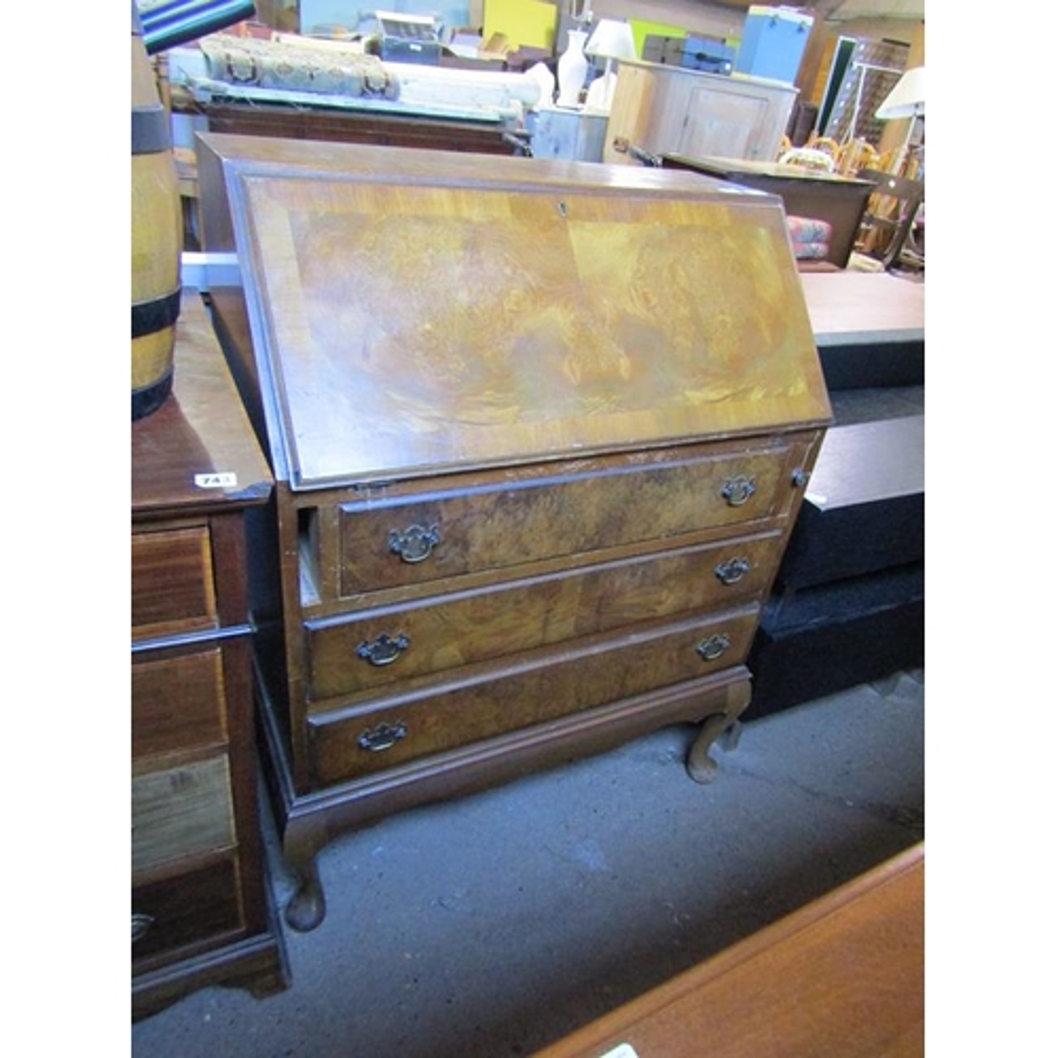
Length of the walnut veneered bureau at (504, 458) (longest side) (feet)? 3.2ft.
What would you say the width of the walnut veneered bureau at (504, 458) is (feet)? 2.2ft.
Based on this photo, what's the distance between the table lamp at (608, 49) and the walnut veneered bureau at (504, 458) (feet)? 12.5ft.
